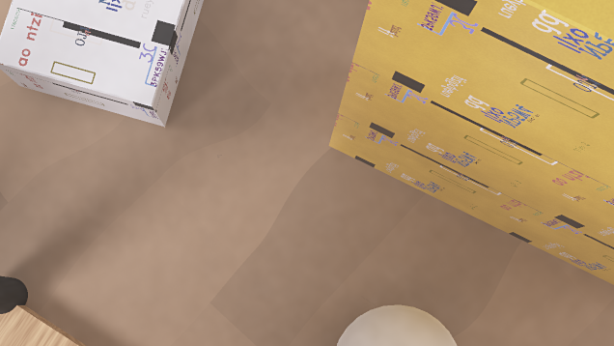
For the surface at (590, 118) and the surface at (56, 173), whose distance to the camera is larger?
the surface at (56, 173)
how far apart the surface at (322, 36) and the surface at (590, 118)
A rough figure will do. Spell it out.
eleven inches
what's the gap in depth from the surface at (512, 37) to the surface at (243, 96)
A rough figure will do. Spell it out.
eleven inches
